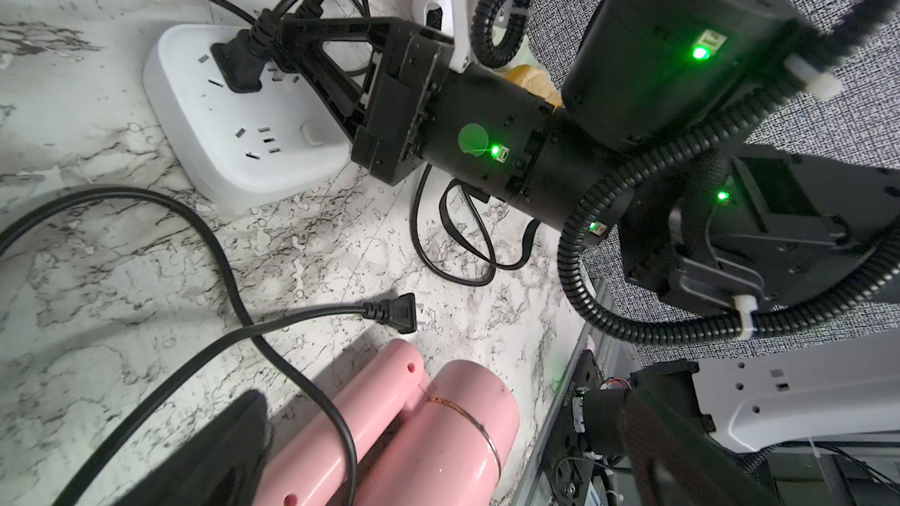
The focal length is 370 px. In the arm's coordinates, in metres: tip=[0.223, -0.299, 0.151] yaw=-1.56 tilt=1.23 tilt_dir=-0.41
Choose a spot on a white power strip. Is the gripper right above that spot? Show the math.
White power strip: at (245, 132)
Where the gripper would land: (216, 426)
Gap right in the image ≈ -0.037 m, after correcting for the viewing angle (in raw pixels, the point is right of the landing spot)
Gap up in the image ≈ 0.127 m
Image right, in the arm's axes = (cos(yaw), sin(yaw)) = (cos(-1.56), sin(-1.56)) = (0.011, -1.000)
Image up, in the arm's axes = (-sin(yaw), cos(yaw)) = (1.000, 0.011)
Move = gap right · image right + gap up · image up = -0.037 · (0.011, -1.000) + 0.127 · (1.000, 0.011) = (0.127, 0.038) m
Goal = tip + move = (0.223, -0.299) + (0.127, 0.038) = (0.350, -0.261) m
Length of the move = √(0.127² + 0.038²) = 0.133 m
Lined up (within 0.02 m)? 0.133 ≥ 0.02, so no
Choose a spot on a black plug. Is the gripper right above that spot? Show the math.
Black plug: at (239, 65)
Where the gripper would land: (216, 426)
Gap right in the image ≈ -0.053 m, after correcting for the viewing angle (in raw pixels, the point is right of the landing spot)
Gap up in the image ≈ 0.158 m
Image right, in the arm's axes = (cos(yaw), sin(yaw)) = (cos(-1.56), sin(-1.56)) = (0.011, -1.000)
Image up, in the arm's axes = (-sin(yaw), cos(yaw)) = (1.000, 0.011)
Move = gap right · image right + gap up · image up = -0.053 · (0.011, -1.000) + 0.158 · (1.000, 0.011) = (0.157, 0.055) m
Goal = tip + move = (0.223, -0.299) + (0.157, 0.055) = (0.380, -0.244) m
Length of the move = √(0.157² + 0.055²) = 0.166 m
Lined up (within 0.02 m)? 0.166 ≥ 0.02, so no
